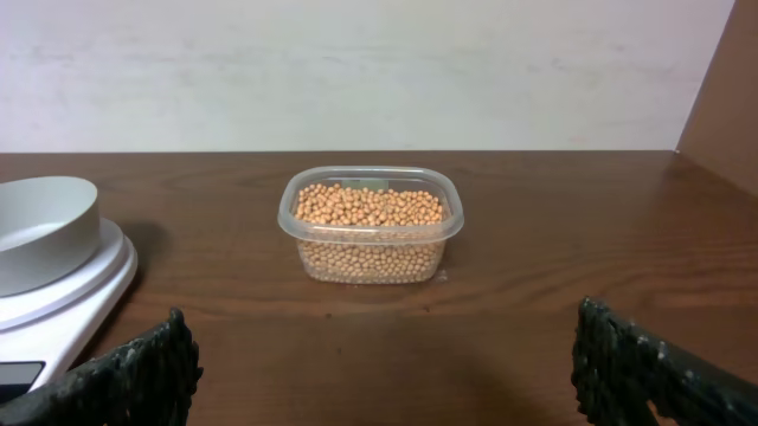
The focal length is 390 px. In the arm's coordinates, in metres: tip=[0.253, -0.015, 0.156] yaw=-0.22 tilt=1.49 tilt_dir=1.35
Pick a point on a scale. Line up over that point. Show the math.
Scale: at (53, 315)
Spot straight below the gripper: below the picture
Gap right in the picture: about -0.234 m
Gap up in the picture: about 0.136 m
Picture right, in the arm's axes = (cos(yaw), sin(yaw)) = (cos(-0.22), sin(-0.22)) = (0.976, -0.218)
Picture up, in the arm's axes = (-sin(yaw), cos(yaw)) = (0.218, 0.976)
Move = gap right * picture right + gap up * picture up = -0.234 * (0.976, -0.218) + 0.136 * (0.218, 0.976) = (-0.199, 0.184) m
New position = tip + move = (0.253, -0.015) + (-0.199, 0.184) = (0.054, 0.169) m
Length of the move = sqrt((-0.199)^2 + 0.184^2) = 0.271 m
Already lined up (within 0.02 m)? 0.271 >= 0.02, so no
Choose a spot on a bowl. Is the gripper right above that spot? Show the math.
Bowl: at (49, 205)
Spot straight below the gripper: below the picture
Gap right in the picture: about -0.280 m
Gap up in the picture: about 0.216 m
Picture right, in the arm's axes = (cos(yaw), sin(yaw)) = (cos(-0.22), sin(-0.22)) = (0.976, -0.218)
Picture up, in the arm's axes = (-sin(yaw), cos(yaw)) = (0.218, 0.976)
Move = gap right * picture right + gap up * picture up = -0.280 * (0.976, -0.218) + 0.216 * (0.218, 0.976) = (-0.226, 0.272) m
New position = tip + move = (0.253, -0.015) + (-0.226, 0.272) = (0.027, 0.257) m
Length of the move = sqrt((-0.226)^2 + 0.272^2) = 0.354 m
Lined up (within 0.02 m)? 0.354 >= 0.02, so no
